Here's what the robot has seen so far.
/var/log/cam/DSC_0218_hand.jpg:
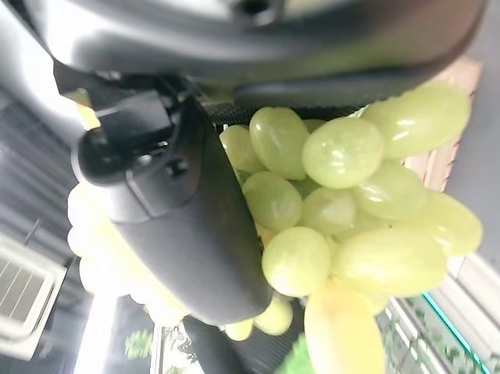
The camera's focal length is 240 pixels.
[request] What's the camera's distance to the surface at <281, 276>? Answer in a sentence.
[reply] It's 0.077 m away.
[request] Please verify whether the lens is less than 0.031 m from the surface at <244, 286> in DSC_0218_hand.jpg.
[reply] no
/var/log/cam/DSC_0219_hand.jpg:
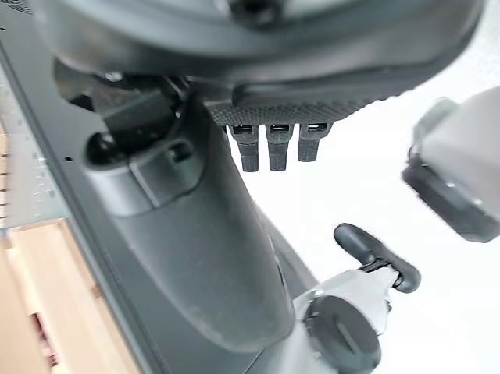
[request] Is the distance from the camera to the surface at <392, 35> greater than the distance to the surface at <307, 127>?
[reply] no
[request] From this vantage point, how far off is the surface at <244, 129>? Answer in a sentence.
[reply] I'd say 0.121 m.
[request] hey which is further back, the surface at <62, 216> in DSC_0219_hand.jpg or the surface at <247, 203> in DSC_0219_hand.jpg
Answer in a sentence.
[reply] That would be the surface at <62, 216> in DSC_0219_hand.jpg.
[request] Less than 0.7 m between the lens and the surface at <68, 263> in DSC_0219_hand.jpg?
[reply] yes
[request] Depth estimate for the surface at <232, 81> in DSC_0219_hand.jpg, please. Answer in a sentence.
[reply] I'd say 0.054 m.
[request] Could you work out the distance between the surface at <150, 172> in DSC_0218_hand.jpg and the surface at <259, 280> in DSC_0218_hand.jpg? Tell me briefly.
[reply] Around 0.054 m.
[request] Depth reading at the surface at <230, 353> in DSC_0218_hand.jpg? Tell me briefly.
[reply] Approximately 0.166 m.
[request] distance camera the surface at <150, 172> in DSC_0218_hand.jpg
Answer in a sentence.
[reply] It's roughly 0.049 m from the lens.
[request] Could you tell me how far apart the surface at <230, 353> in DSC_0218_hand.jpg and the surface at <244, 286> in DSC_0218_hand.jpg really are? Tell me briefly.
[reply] Straight line: 0.122 m.
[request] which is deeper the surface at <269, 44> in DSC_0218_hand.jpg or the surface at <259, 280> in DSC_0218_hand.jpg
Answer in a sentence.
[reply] I think the surface at <259, 280> in DSC_0218_hand.jpg.
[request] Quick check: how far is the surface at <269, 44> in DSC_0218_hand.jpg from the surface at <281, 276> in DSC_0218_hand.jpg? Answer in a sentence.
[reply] It comes to 0.065 m.
